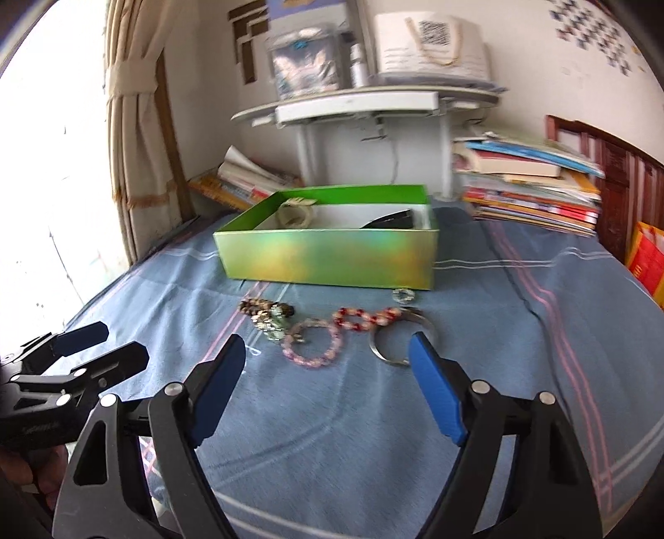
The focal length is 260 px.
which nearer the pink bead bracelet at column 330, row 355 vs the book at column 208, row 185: the pink bead bracelet
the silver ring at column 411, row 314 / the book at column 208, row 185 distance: 59.5 centimetres
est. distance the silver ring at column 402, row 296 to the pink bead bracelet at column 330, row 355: 10.6 centimetres
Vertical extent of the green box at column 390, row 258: 6.9 centimetres
